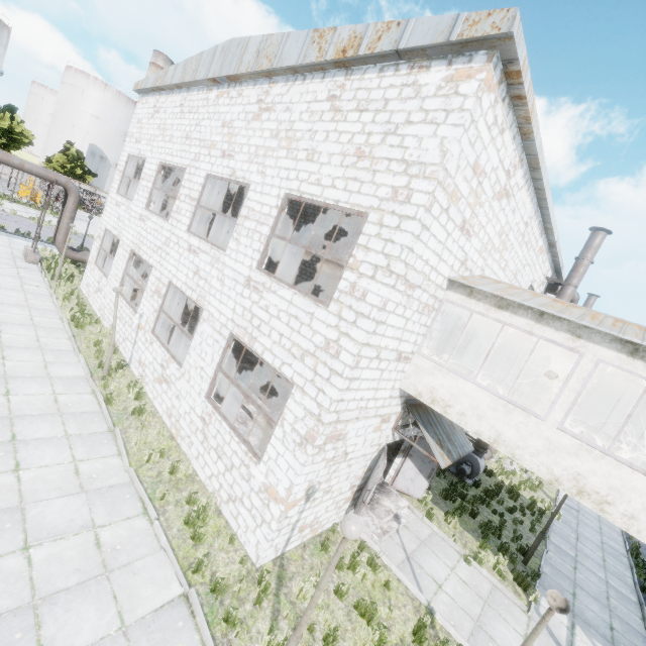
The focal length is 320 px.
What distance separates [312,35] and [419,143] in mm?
4804

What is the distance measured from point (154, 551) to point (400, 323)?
6.86 m

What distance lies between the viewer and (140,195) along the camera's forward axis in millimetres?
14719

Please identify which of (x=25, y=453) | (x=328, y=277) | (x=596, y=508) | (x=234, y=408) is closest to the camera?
(x=596, y=508)

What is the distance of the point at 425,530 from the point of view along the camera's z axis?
35.2 ft

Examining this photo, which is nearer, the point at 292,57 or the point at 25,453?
the point at 25,453

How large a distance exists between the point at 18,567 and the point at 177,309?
55.4 ft

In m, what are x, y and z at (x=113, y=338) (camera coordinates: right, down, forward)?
(-7.10, 0.53, 10.95)

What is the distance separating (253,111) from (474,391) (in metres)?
10.0

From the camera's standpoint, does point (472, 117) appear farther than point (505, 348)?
No

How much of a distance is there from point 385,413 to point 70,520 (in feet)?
23.3

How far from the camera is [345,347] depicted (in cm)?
646

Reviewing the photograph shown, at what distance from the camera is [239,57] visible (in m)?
10.3

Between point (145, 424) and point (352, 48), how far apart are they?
11.4m

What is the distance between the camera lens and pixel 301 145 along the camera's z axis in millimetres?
8219

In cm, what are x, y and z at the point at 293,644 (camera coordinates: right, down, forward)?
(-45, 482, 484)

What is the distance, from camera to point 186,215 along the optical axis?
11625 mm

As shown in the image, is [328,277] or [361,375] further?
[328,277]

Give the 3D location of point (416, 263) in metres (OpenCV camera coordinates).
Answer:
(1.87, -1.18, 6.46)

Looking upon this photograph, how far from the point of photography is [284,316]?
7699mm

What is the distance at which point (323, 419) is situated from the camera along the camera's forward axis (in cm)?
654

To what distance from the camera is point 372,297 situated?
624 centimetres

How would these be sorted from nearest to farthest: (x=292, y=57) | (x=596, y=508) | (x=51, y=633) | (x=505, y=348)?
1. (x=51, y=633)
2. (x=596, y=508)
3. (x=292, y=57)
4. (x=505, y=348)
